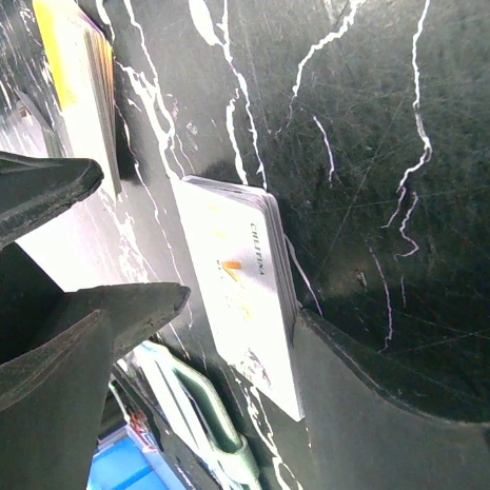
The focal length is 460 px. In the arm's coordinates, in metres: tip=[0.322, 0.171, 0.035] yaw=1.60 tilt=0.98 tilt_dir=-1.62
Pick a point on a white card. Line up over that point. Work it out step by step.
White card: at (240, 286)
Where the gripper would land: (249, 291)
Offset right in the picture ≈ -0.004 m
Offset up in the picture ≈ -0.002 m
Picture right, in the arm's axes = (cos(yaw), sin(yaw)) = (cos(1.60), sin(1.60)) = (-0.029, 1.000)
Picture up, in the arm's axes = (-sin(yaw), cos(yaw)) = (-1.000, -0.029)
Move = offset right × picture right + offset up × picture up = -0.004 × (-0.029, 1.000) + (-0.002) × (-1.000, -0.029) = (0.002, -0.004) m
Goal = tip + move = (0.322, 0.171) + (0.002, -0.004) = (0.324, 0.167) m
Distance to move = √(0.002² + (-0.004)²) = 0.004 m
Lined up before the move (within 0.02 m)? 0.004 < 0.02, so yes
